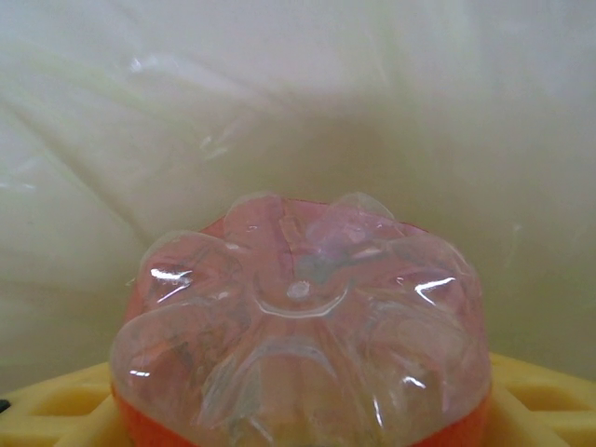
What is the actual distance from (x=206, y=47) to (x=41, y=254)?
0.094 meters

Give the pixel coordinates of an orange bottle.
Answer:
(298, 326)

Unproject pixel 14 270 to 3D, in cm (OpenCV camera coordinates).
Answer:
(-9.5, 1.4, 12.2)

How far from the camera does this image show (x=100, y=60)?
87 millimetres

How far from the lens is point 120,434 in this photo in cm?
6.1

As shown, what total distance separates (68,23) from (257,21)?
40 millimetres

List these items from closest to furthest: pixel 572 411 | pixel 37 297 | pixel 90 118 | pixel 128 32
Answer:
1. pixel 572 411
2. pixel 128 32
3. pixel 90 118
4. pixel 37 297

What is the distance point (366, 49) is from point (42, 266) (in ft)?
0.422

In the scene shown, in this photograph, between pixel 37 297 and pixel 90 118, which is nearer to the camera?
pixel 90 118

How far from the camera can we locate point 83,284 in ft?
0.470

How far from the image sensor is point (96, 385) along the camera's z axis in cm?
7.0

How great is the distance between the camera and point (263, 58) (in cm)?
9.1

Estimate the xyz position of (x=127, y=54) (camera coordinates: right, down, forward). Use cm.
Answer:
(-4.1, -4.1, 8.7)

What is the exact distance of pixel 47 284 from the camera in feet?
0.439

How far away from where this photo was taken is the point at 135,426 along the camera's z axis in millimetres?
65

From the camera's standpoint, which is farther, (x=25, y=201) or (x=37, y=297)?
(x=37, y=297)

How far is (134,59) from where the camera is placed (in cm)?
8.8

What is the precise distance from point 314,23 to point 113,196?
0.091 m
